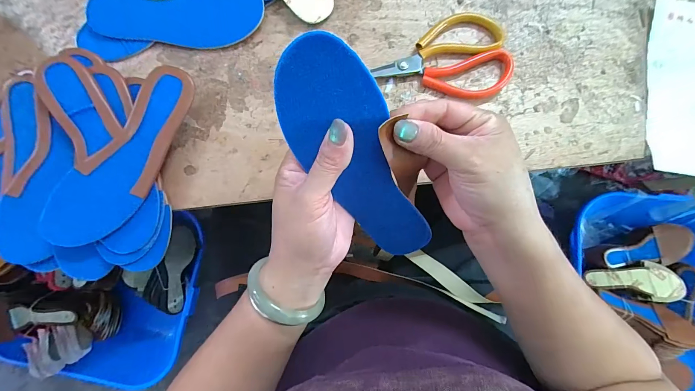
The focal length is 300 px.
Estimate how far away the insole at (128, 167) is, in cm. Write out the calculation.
Edges: (191, 81), (55, 244)
Physical span ≈ 23.1 cm
Apparent span = sqrt((191 - 55)^2 + (244 - 81)^2) = 212 px
Distance = focal length * physical span / apparent span = 300 * 23.1 / 212 = 32.7 cm
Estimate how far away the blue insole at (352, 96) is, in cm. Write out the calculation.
Edges: (312, 30), (391, 254)
Physical span ≈ 18.5 cm
Apparent span = sqrt((391 - 312)^2 + (254 - 30)^2) = 238 px
Distance = focal length * physical span / apparent span = 300 * 18.5 / 238 = 23.3 cm
